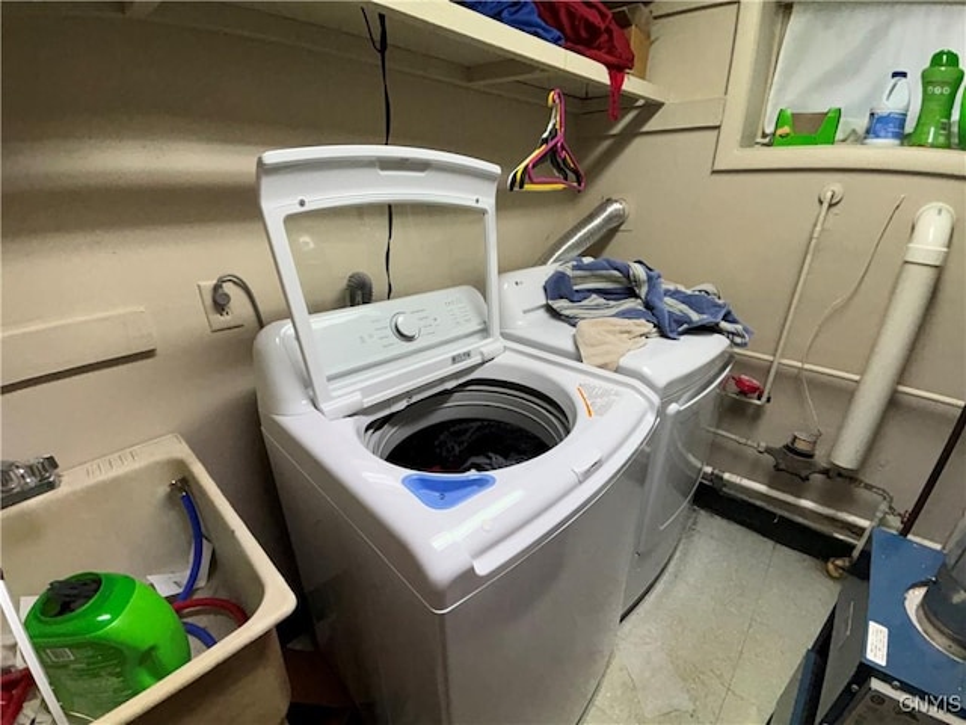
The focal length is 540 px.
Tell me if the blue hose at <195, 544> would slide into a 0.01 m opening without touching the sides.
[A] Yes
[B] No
[B]

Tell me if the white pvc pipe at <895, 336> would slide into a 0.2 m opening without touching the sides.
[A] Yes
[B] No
[A]

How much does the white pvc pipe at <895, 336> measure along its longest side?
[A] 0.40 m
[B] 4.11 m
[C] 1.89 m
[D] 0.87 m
[D]

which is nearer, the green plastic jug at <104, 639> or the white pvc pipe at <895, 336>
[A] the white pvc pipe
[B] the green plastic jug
[B]

